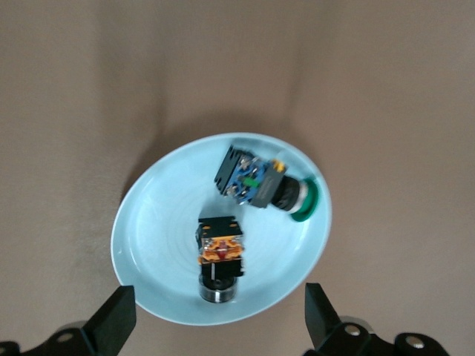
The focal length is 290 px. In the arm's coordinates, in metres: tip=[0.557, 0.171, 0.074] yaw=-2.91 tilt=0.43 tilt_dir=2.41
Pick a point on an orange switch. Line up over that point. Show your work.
Orange switch: at (220, 256)
Spot straight below the gripper: (201, 218)
Error right in the image ~ 0.010 m
Error up in the image ~ -0.024 m
Image right, in the arm's axes = (cos(yaw), sin(yaw)) = (cos(-2.91), sin(-2.91)) = (-0.973, -0.230)
Image up, in the arm's axes = (-sin(yaw), cos(yaw)) = (0.230, -0.973)
Move = error right * image right + error up * image up = 0.010 * (-0.973, -0.230) + (-0.024) * (0.230, -0.973) = (-0.015, 0.021) m
New position = tip + move = (0.557, 0.171) + (-0.015, 0.021) = (0.542, 0.192) m
Length of the move = sqrt((-0.015)**2 + 0.021**2) = 0.026 m
Lined up to begin with (within 0.02 m)? 0.026 >= 0.02, so no
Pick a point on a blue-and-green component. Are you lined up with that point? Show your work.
Blue-and-green component: at (260, 182)
Spot straight below the gripper: (201, 218)
Error right in the image ~ 0.042 m
Error up in the image ~ 0.036 m
Image right, in the arm's axes = (cos(yaw), sin(yaw)) = (cos(-2.91), sin(-2.91)) = (-0.973, -0.230)
Image up, in the arm's axes = (-sin(yaw), cos(yaw)) = (0.230, -0.973)
Move = error right * image right + error up * image up = 0.042 * (-0.973, -0.230) + 0.036 * (0.230, -0.973) = (-0.033, -0.045) m
New position = tip + move = (0.557, 0.171) + (-0.033, -0.045) = (0.524, 0.126) m
Length of the move = sqrt((-0.033)**2 + (-0.045)**2) = 0.056 m
Lined up (within 0.02 m)? 0.056 >= 0.02, so no
